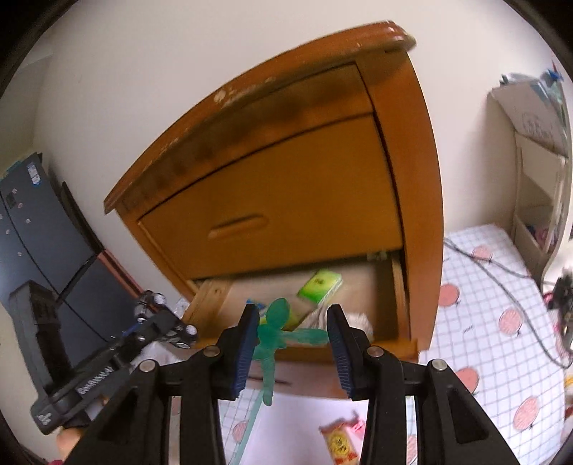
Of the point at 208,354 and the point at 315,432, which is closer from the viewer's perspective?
the point at 208,354

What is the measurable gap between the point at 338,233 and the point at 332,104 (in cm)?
13.7

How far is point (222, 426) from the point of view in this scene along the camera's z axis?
14.85 inches

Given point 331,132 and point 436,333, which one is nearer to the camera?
point 331,132

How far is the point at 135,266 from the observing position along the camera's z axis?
121.9 cm

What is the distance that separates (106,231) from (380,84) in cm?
157.0

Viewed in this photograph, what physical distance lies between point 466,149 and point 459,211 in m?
0.194

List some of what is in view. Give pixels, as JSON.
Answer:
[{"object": "dark cabinet", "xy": [32, 229]}, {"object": "pale cupboard", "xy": [537, 186]}]

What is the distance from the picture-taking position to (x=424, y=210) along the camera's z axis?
0.186m

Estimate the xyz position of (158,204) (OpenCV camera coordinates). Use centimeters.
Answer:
(-19.7, -7.1, 28.4)

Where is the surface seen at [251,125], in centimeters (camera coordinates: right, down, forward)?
(-3.6, -11.8, 18.0)

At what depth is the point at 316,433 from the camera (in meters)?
0.310

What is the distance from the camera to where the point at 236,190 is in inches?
9.28

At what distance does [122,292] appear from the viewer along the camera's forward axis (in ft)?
4.105

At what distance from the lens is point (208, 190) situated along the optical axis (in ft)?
0.802

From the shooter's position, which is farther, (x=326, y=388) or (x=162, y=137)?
(x=326, y=388)

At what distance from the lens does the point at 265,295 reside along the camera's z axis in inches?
16.59

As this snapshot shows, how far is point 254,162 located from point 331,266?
0.257 m
